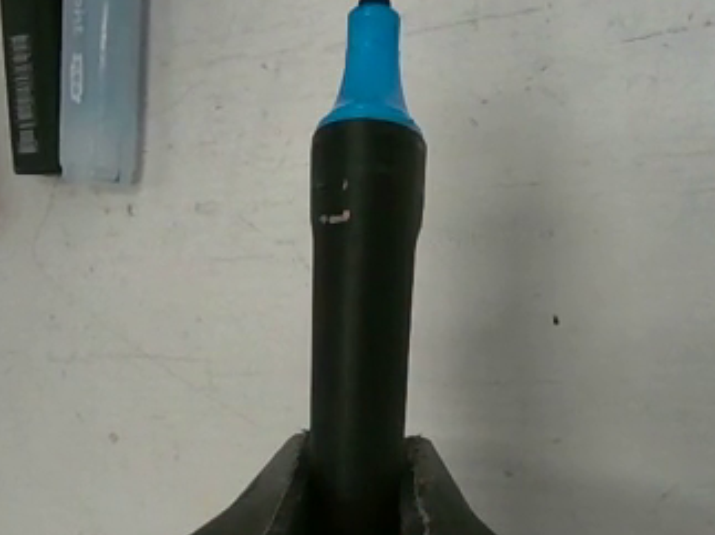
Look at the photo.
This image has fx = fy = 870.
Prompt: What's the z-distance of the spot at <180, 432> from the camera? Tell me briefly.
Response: The spot at <180, 432> sits about 23.7 cm away.

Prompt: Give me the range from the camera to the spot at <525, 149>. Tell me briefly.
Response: It's about 17.8 cm away.

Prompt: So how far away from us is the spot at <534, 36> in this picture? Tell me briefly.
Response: Approximately 17.7 cm.

